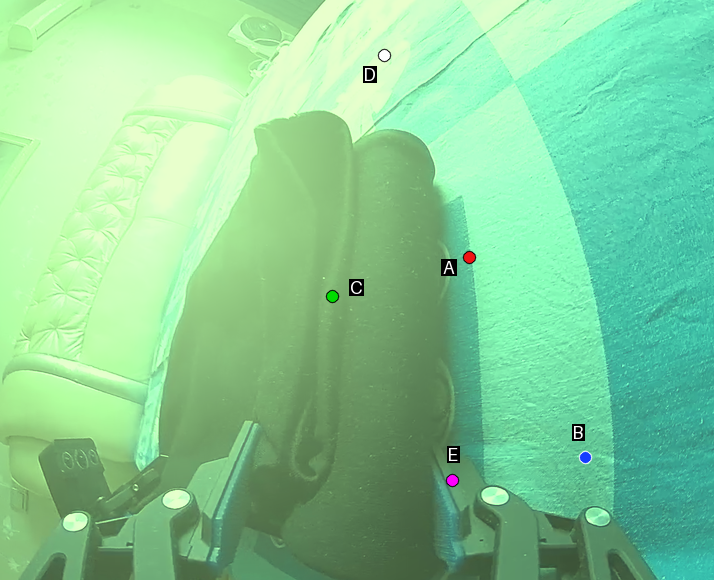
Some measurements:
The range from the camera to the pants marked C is ten centimetres.
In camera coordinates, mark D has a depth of twenty-seven centimetres.
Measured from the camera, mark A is twelve centimetres away.
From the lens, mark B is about six centimetres away.
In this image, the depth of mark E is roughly eight centimetres.
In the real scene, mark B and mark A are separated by seven centimetres, point to point.
